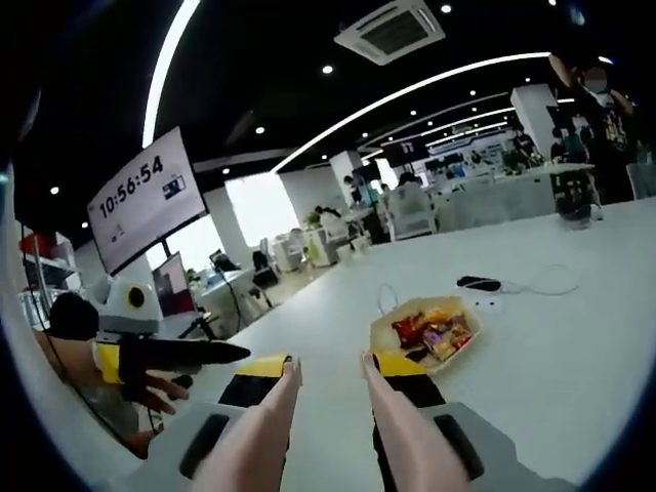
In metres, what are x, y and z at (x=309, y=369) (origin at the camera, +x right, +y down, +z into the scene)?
(-0.046, 0.231, 0.392)

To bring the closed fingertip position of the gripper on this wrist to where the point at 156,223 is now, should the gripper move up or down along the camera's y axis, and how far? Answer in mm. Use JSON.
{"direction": "up", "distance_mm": 163}

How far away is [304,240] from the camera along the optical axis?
4.43 meters

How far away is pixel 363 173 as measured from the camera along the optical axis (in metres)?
3.82

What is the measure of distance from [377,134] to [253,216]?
4023 mm

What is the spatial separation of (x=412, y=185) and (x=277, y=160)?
4305 mm

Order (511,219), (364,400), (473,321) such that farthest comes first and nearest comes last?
(511,219) → (473,321) → (364,400)

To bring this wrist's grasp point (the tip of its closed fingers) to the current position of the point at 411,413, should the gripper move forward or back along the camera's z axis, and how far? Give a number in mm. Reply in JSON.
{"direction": "back", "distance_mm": 75}

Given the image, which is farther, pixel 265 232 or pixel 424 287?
pixel 265 232

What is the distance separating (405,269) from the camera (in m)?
0.71

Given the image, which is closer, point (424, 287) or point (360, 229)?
point (424, 287)

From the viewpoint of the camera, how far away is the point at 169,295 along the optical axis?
70.9 centimetres

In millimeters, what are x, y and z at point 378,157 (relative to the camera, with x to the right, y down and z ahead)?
(1284, -2682, 5482)

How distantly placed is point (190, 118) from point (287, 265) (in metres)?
3.62

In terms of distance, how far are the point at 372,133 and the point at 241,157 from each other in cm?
354.4

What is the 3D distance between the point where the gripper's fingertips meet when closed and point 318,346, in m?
0.37

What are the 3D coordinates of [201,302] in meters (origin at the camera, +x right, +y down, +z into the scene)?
(-1.258, 0.466, 1.787)

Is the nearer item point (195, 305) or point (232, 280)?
point (195, 305)

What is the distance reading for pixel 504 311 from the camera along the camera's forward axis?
1.001ft

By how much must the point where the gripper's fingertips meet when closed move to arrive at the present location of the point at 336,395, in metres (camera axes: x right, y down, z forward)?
(-0.004, 0.175, 0.175)

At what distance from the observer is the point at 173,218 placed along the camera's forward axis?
59.1 cm

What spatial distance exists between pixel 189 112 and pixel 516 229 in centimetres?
352.0

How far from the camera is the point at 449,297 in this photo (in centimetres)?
39.2

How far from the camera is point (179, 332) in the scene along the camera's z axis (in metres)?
0.57

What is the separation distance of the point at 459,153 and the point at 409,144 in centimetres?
365.1

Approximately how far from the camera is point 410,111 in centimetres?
424.5

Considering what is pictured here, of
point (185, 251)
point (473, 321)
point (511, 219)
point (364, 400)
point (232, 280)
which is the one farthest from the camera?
point (185, 251)
